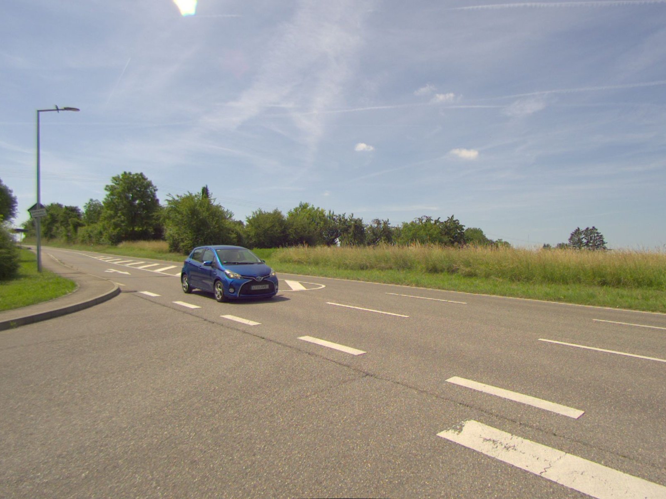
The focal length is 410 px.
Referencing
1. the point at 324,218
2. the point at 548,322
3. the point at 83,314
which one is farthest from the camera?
the point at 324,218

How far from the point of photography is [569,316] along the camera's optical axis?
28.4 ft

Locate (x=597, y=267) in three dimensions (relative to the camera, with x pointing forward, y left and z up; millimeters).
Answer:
(13549, -8944, -584)

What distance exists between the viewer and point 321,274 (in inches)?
821

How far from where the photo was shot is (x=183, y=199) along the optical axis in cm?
3778

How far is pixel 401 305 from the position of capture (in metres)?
10.1

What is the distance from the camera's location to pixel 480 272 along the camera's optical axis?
16556 millimetres

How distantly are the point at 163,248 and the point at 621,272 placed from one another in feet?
145

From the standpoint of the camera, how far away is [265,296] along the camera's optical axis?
39.1 ft

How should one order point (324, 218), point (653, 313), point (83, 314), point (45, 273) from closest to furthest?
point (83, 314)
point (653, 313)
point (45, 273)
point (324, 218)

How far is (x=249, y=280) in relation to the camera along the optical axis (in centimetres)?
1208

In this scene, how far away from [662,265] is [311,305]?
11.6 metres

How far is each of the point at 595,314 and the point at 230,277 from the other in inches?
363

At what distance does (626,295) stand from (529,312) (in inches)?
182

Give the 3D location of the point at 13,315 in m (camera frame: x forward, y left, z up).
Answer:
(7.72, 5.85, -1.17)

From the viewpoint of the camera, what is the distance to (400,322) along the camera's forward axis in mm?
8065

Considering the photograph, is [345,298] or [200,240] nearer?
[345,298]

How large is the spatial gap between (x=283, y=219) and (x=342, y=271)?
27618 millimetres

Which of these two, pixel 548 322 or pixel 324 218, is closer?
pixel 548 322

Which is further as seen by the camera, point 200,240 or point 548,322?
point 200,240

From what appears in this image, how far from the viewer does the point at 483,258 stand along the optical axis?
1685cm

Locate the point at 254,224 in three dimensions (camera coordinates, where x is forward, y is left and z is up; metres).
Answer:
(43.61, 8.19, 2.54)

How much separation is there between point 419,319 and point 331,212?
48763 millimetres
